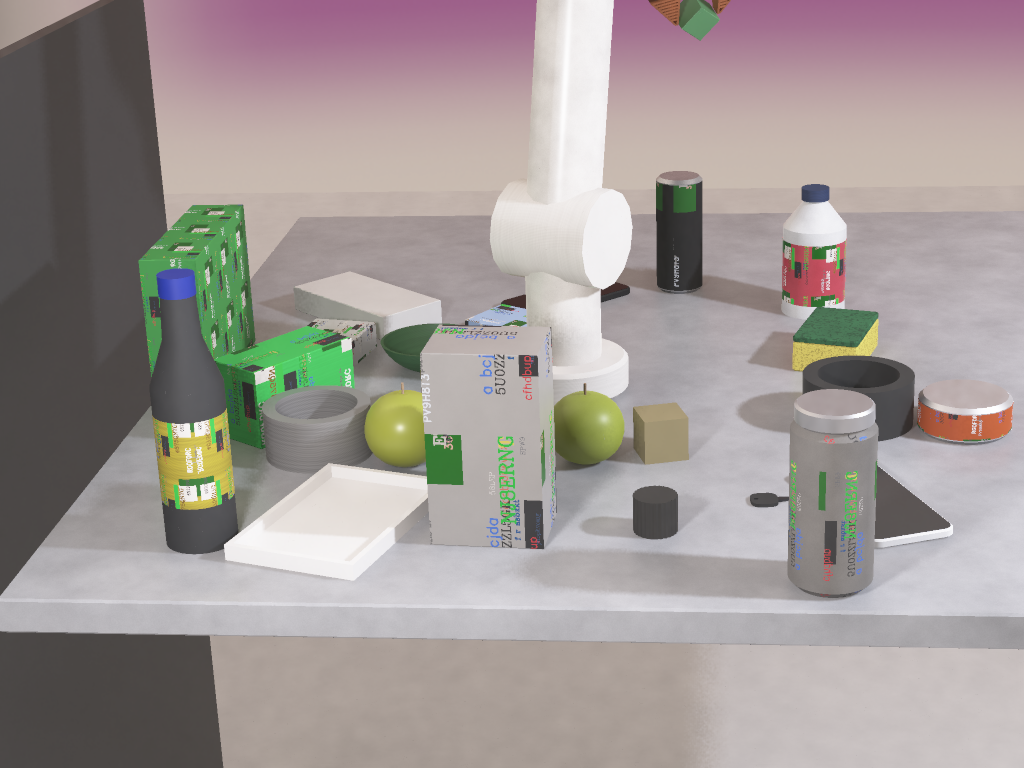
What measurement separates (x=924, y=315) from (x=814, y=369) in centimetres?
33.8

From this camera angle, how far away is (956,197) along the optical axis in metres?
6.049

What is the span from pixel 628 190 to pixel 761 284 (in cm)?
417.8

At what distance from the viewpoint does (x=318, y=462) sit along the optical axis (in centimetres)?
166.1

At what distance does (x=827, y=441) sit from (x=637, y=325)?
2.254 feet

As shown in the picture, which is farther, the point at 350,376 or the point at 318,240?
the point at 318,240

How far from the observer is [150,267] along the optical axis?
5.843ft

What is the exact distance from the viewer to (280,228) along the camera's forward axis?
598.9cm

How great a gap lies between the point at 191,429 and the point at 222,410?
0.103 feet

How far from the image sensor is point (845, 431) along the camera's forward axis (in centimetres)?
134.9

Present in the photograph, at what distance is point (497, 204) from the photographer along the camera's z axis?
1783mm

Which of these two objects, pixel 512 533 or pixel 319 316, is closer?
pixel 512 533

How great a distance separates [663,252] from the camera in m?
2.113

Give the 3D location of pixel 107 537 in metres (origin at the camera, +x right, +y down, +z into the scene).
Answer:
(-0.340, 0.129, 1.551)

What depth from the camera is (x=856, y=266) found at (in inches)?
86.67

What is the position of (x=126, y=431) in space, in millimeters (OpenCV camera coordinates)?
(-495, 61, 2371)

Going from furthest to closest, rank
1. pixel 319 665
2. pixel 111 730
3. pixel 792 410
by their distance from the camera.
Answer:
pixel 319 665 > pixel 111 730 > pixel 792 410
